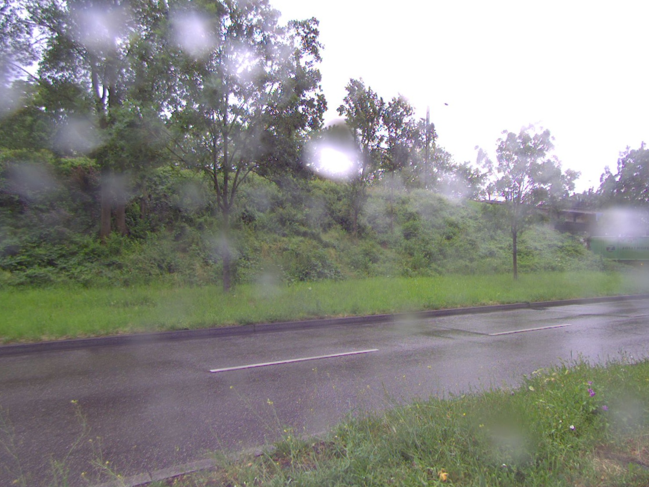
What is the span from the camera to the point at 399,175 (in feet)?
263

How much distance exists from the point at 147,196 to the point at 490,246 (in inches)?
792

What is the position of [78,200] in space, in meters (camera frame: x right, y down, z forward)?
(-10.62, -1.80, 18.40)

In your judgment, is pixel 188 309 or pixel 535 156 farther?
pixel 535 156

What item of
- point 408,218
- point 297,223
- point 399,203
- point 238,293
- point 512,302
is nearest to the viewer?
point 238,293

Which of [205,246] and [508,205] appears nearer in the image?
[205,246]

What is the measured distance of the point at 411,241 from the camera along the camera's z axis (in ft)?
77.0

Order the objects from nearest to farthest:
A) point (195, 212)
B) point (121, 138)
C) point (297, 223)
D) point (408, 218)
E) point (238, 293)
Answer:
point (121, 138) → point (238, 293) → point (195, 212) → point (297, 223) → point (408, 218)

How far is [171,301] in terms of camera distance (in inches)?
465

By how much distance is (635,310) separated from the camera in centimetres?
1271

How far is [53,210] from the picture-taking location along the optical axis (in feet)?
54.3

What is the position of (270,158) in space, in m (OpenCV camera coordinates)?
(-1.54, -2.34, 12.26)

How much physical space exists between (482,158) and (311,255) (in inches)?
400

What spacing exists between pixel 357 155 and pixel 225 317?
1546 cm

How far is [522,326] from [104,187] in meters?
15.7

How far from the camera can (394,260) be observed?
22.1m

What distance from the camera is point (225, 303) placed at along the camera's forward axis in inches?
471

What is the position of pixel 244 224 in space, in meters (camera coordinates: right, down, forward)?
(-3.92, -0.91, 21.05)

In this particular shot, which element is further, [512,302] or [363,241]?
[363,241]

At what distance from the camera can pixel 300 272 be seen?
56.9 feet

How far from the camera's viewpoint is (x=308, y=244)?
2108 cm

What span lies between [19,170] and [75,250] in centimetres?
630

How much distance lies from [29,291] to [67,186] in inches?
360
